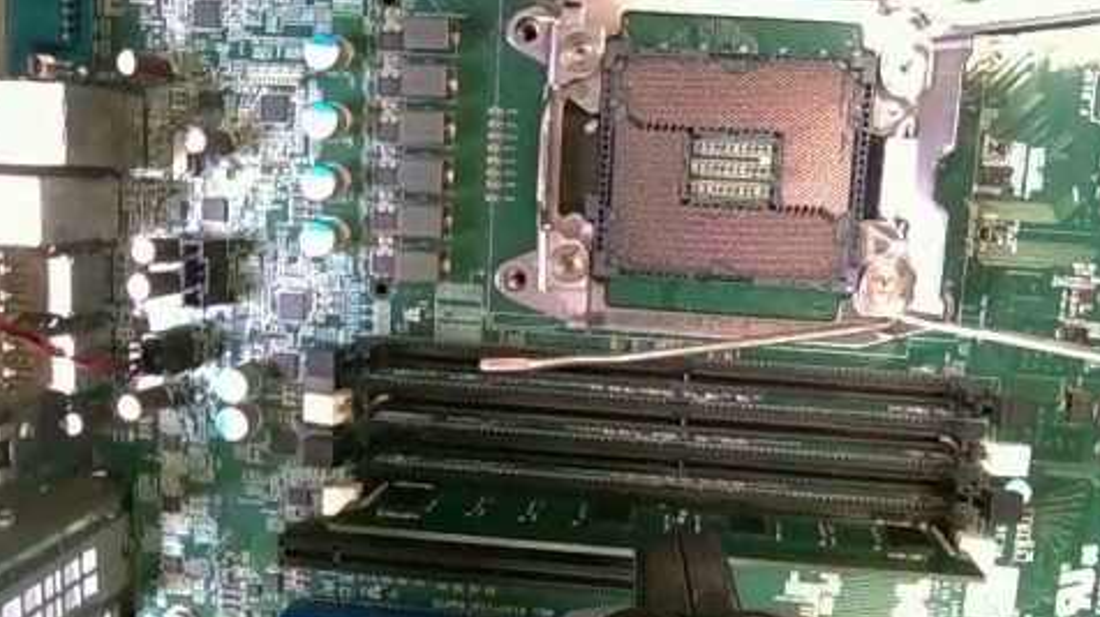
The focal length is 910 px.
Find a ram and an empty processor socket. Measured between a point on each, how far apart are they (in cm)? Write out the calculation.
Ram: at (565, 532), depth ≈ 19.1 cm
Empty processor socket: at (726, 169), depth ≈ 20.3 cm
Difference in the image plane ≈ 8.6 cm
Depth difference = 20.3 - 19.1 = 1.2 cm
Straight-line distance = sqrt(difference in the image plane^2 + depth difference^2) = sqrt(8.6^2 + 1.2^2) = 8.7 cm
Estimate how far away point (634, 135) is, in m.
0.20
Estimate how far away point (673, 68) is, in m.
0.20
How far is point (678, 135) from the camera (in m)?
0.20
